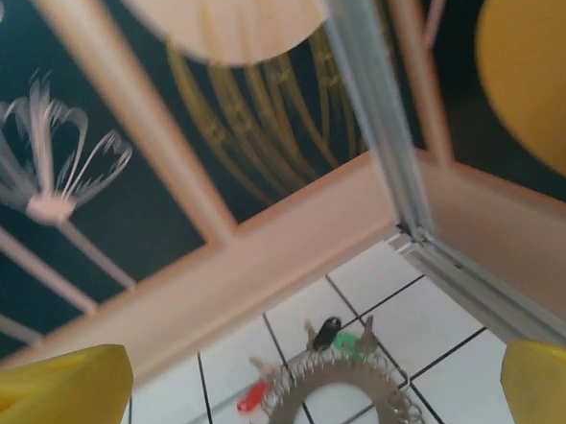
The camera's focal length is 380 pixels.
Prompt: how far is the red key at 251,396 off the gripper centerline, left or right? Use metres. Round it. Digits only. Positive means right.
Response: -0.06

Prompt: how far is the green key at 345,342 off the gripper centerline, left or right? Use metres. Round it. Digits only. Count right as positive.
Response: 0.04

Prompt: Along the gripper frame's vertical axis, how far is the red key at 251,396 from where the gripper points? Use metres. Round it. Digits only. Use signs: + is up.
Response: -0.28

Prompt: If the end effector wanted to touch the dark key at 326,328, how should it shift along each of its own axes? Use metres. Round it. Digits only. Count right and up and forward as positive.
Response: 0.02, -0.24, 0.28

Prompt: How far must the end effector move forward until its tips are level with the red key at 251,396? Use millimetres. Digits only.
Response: 215

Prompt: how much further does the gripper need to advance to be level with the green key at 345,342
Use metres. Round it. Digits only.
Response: 0.25

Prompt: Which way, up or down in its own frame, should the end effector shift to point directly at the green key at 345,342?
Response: down

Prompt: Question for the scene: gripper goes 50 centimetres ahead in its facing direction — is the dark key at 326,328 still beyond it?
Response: No

